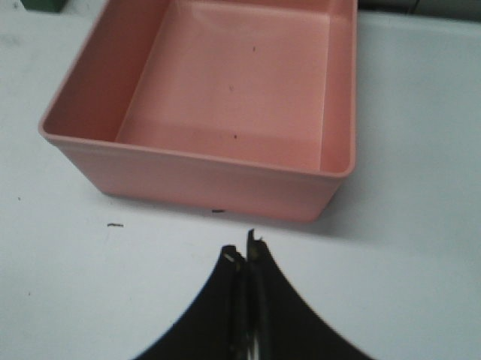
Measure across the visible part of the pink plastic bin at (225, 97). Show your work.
True span ≈ 24.0 cm
Edge pixels: (49, 107), (355, 110)
Span in pixels = √((355 − 49)² + (110 − 107)²) = 306 px
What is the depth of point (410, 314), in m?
0.309
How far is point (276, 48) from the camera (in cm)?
47.1
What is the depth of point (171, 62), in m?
0.457
